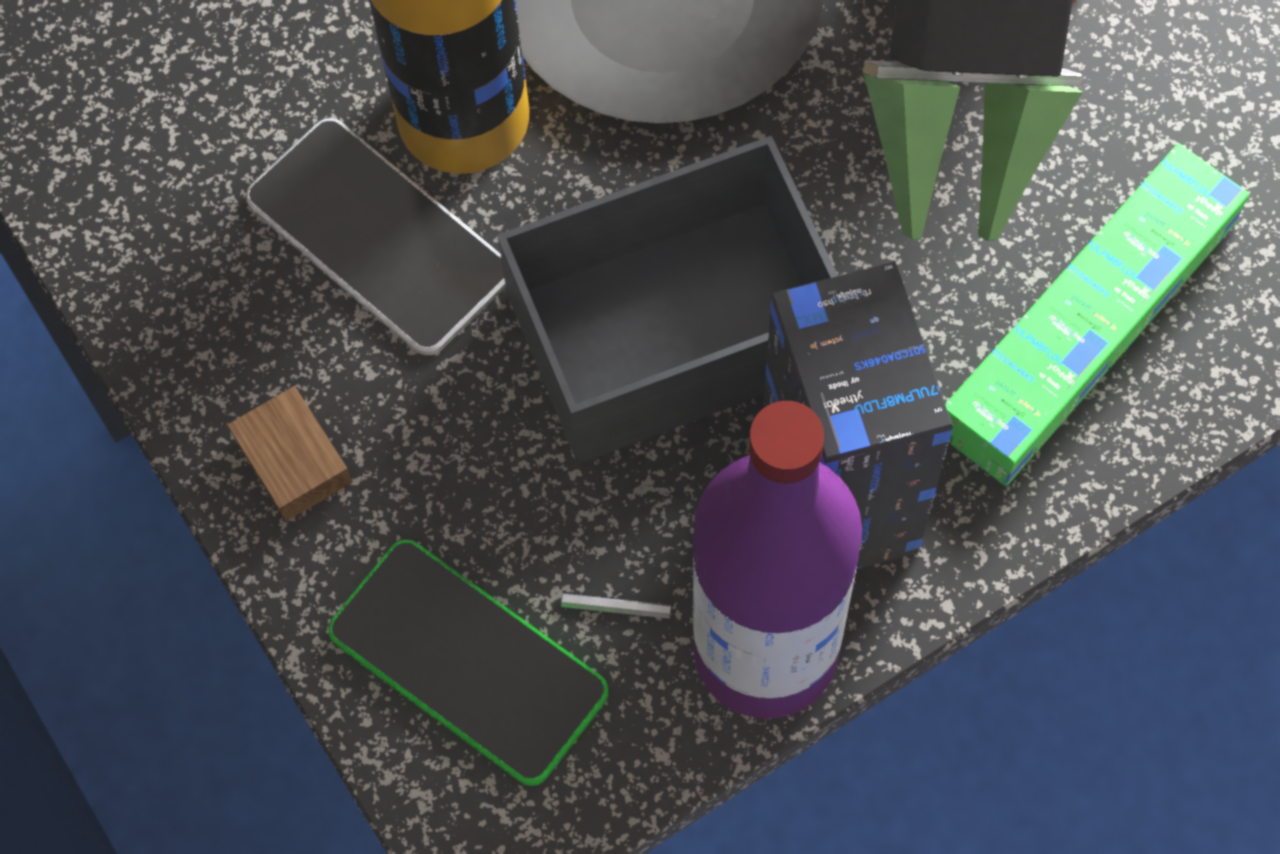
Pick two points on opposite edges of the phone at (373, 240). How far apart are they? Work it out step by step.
True span ≈ 7.3 cm
Edge pixels: (337, 283), (419, 188)
Span in pixels = √((419 - 337)² + (283 - 188)²) = 125 px
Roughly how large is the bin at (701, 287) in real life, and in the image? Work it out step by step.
True span ≈ 16.4 cm
Edge pixels: (531, 352), (821, 243)
Span in pixels = √((821 - 531)² + (352 - 243)²) = 310 px
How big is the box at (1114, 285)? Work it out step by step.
True span ≈ 21.2 cm
Edge pixels: (967, 455), (1215, 170)
Span in pixels = √((1215 - 967)² + (455 - 170)²) = 378 px
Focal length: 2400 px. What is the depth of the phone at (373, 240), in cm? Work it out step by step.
Depth = focal length · true span / span in pixels = 2400 · 7.3 / 125 = 140.2 cm
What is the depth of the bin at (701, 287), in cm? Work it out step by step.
Depth = focal length · true span / span in pixels = 2400 · 16.4 / 310 = 127.0 cm
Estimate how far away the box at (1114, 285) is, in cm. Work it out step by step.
Depth = focal length · true span / span in pixels = 2400 · 21.2 / 378 = 134.6 cm
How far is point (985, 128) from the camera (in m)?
1.135
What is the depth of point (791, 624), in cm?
109.3
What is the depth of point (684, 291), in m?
1.331
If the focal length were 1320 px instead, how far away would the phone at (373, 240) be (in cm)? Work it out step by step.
Depth = focal length · true span / span in pixels = 1320 · 7.3 / 125 = 77.1 cm
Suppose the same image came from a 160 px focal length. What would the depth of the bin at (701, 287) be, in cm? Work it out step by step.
Depth = focal length · true span / span in pixels = 160 · 16.4 / 310 = 8.5 cm
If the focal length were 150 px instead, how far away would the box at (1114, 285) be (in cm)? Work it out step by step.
Depth = focal length · true span / span in pixels = 150 · 21.2 / 378 = 8.4 cm
